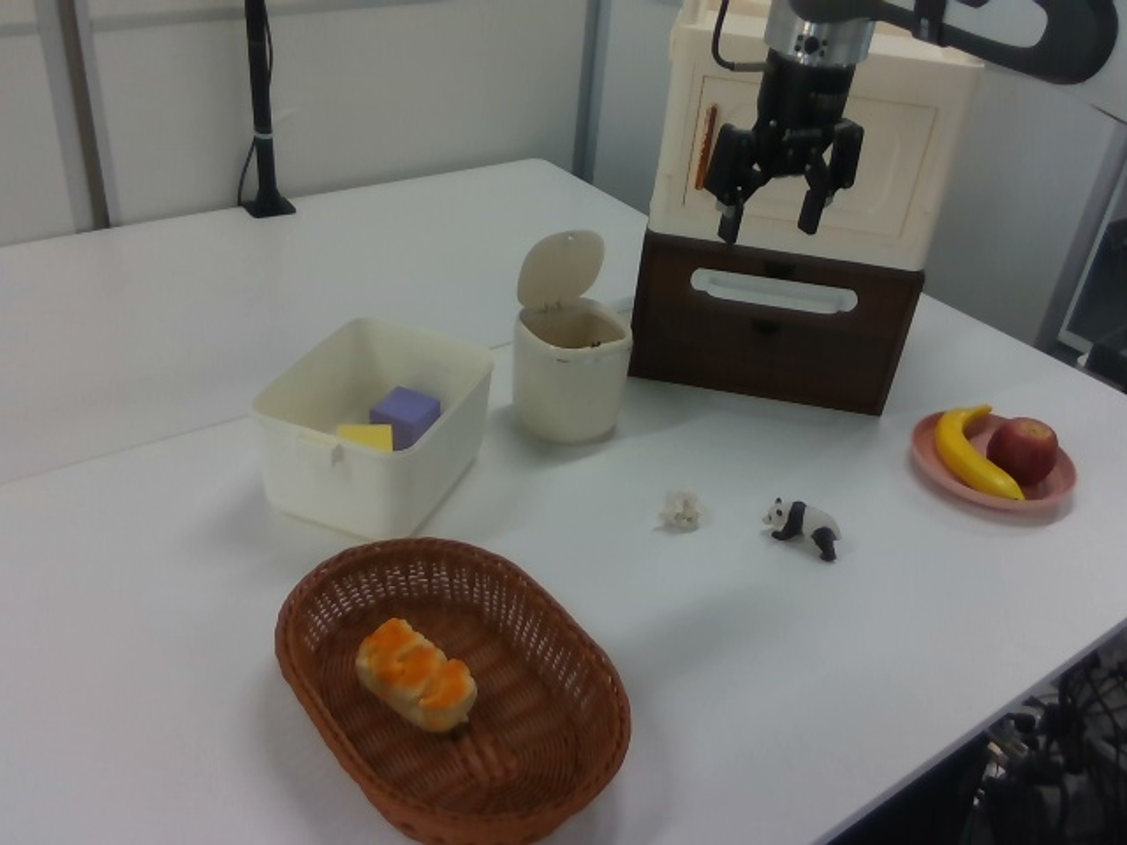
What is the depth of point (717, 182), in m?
0.95
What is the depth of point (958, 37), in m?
0.67
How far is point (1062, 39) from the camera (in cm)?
62.5
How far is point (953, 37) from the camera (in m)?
0.67
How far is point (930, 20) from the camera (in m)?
0.68
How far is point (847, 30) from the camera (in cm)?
85.7
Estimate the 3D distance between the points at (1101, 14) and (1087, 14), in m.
0.007
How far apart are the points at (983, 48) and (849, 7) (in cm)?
10.3
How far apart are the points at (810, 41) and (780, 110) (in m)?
0.06
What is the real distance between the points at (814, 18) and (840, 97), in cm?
15.8
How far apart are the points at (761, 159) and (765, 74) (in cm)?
7.0
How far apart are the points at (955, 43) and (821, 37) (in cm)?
20.1
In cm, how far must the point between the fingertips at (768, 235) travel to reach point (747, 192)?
6.8
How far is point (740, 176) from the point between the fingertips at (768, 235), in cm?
7.0
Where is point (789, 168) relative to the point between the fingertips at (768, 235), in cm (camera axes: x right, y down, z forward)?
0.9, -5.1, -4.9
